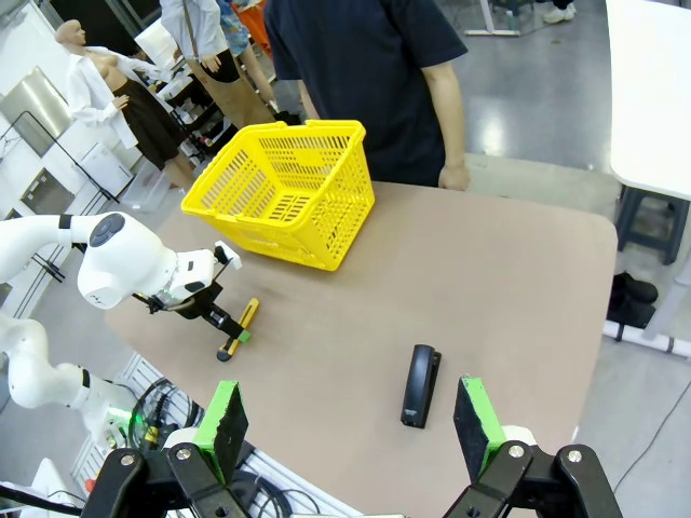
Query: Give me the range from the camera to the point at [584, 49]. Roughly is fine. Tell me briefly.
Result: 226 centimeters or so.
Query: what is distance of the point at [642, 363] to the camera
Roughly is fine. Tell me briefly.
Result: Depth: 112 centimeters.
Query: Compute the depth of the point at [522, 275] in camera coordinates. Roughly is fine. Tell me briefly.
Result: Looks like 60 centimeters.
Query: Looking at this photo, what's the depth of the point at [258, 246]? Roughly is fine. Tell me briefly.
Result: I'd say 81 centimeters.
